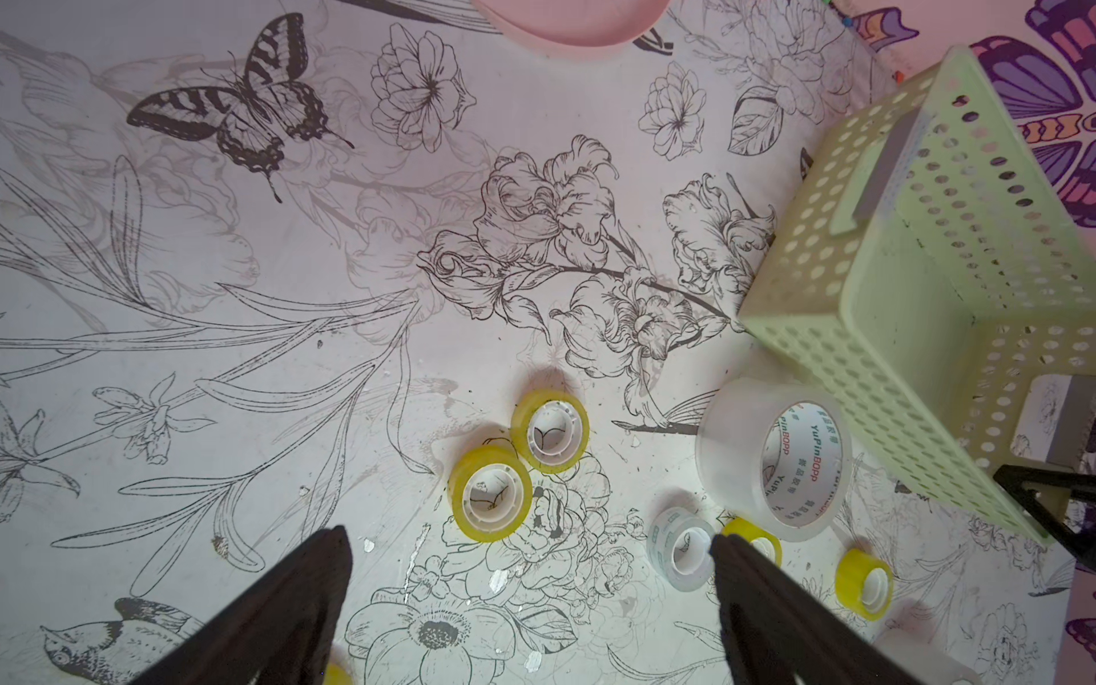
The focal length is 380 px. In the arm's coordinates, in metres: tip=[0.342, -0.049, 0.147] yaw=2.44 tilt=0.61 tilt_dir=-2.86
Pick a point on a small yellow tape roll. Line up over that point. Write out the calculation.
Small yellow tape roll: at (549, 424)
Spot straight below the gripper: (444, 435)
Error right in the image ≈ 0.066 m
Error up in the image ≈ 0.002 m
Image right, in the arm's axes = (cos(yaw), sin(yaw)) = (cos(2.44), sin(2.44)) = (-0.764, 0.645)
Image up, in the arm's axes = (-sin(yaw), cos(yaw)) = (-0.645, -0.764)
Move = error right · image right + error up · image up = 0.066 · (-0.764, 0.645) + 0.002 · (-0.645, -0.764) = (-0.052, 0.041) m
Target = tip + move = (0.342, -0.049) + (-0.052, 0.041) = (0.290, -0.008) m
Distance to move = √((-0.052)² + 0.041²) = 0.066 m
Lined up to begin with (within 0.02 m)? 0.066 ≥ 0.02, so no
